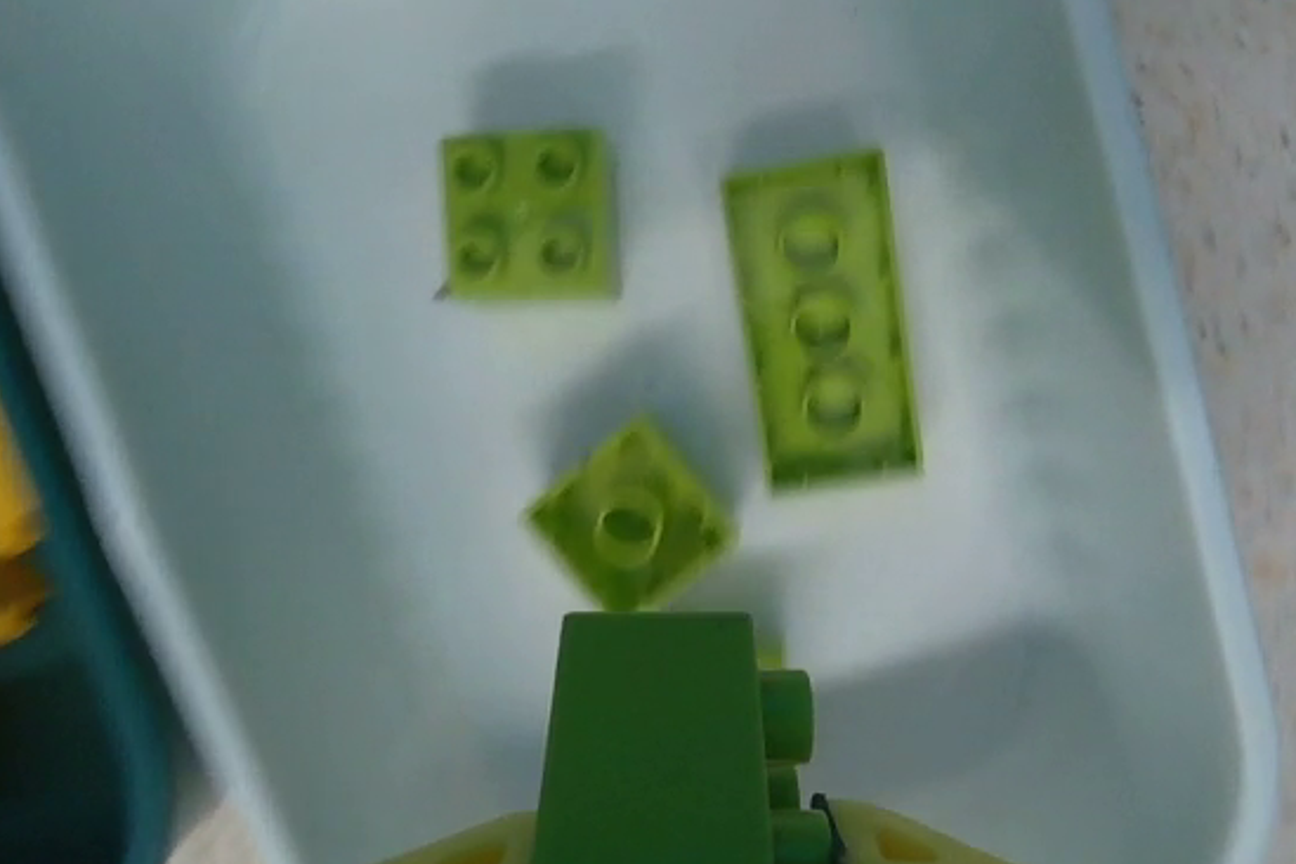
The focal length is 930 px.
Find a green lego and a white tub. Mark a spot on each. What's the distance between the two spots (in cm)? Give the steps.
Green lego: pixel (813, 230), depth ≈ 17.8 cm
White tub: pixel (199, 128), depth ≈ 18.7 cm
Difference in the image plane ≈ 12.6 cm
Depth difference = 18.7 − 17.8 = 0.9 cm
Total distance = √(difference in the image plane² + depth difference²) = √(12.6² + 0.9²) = 12.6 cm
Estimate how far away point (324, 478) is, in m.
0.200
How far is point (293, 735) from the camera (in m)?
0.165
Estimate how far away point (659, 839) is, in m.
0.074
